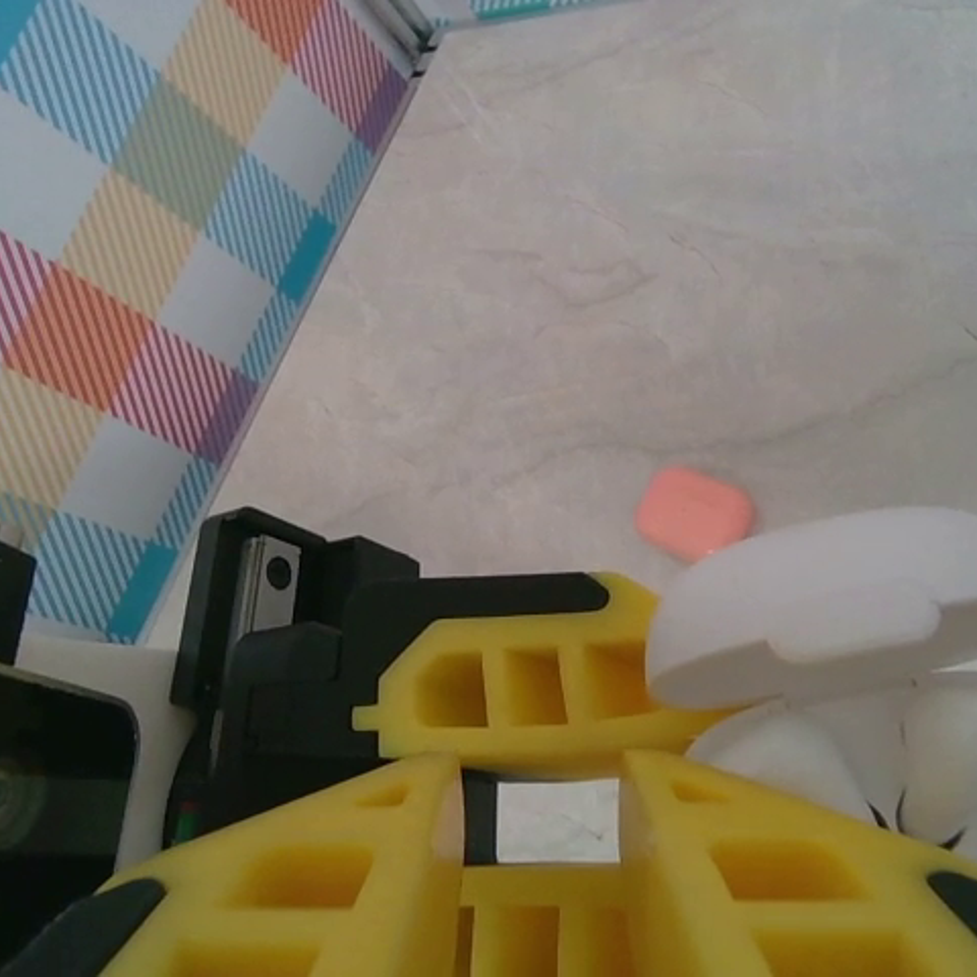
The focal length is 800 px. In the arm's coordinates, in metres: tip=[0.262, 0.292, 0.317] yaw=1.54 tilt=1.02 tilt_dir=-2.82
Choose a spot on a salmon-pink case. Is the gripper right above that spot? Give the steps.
Salmon-pink case: at (697, 511)
Going straight down, the gripper lands at: (897, 859)
Gap right in the picture ~ -0.060 m
Gap up in the picture ~ 0.164 m
Picture right, in the arm's axes = (cos(yaw), sin(yaw)) = (cos(1.54), sin(1.54)) = (0.031, 1.000)
Picture up, in the arm's axes = (-sin(yaw), cos(yaw)) = (-1.000, 0.031)
Move = gap right * picture right + gap up * picture up = -0.060 * (0.031, 1.000) + 0.164 * (-1.000, 0.031) = (-0.166, -0.055) m
New position = tip + move = (0.262, 0.292) + (-0.166, -0.055) = (0.096, 0.237) m
Distance to move = sqrt((-0.166)**2 + (-0.055)**2) = 0.175 m
Lined up (within 0.02 m)? 0.175 >= 0.02, so no
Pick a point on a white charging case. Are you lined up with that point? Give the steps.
White charging case: at (953, 774)
Going straight down, the gripper lands at: (897, 859)
Gap right in the picture ~ 0.043 m
Gap up in the picture ~ 0.000 m
Picture right, in the arm's axes = (cos(yaw), sin(yaw)) = (cos(1.54), sin(1.54)) = (0.031, 1.000)
Picture up, in the arm's axes = (-sin(yaw), cos(yaw)) = (-1.000, 0.031)
Move = gap right * picture right + gap up * picture up = 0.043 * (0.031, 1.000) + 0.000 * (-1.000, 0.031) = (0.001, 0.043) m
New position = tip + move = (0.262, 0.292) + (0.001, 0.043) = (0.263, 0.335) m
Distance to move = sqrt(0.001**2 + 0.043**2) = 0.043 m
Lined up (within 0.02 m)? 0.043 >= 0.02, so no
